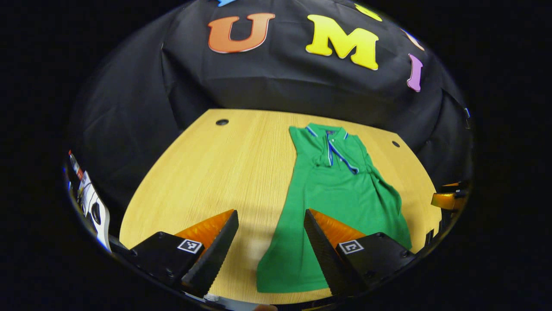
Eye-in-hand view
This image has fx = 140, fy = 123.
Determine whether the surface at <255, 176> or the surface at <257, 222> is closer to the camera.
=> surface at <257, 222>
Quick one: depth of the wooden table at pixel <224, 172> (inches)? Digits only.
=> 12
How far is the surface at <180, 185> from where the picture was taken (inches)? Digits only.
=> 10
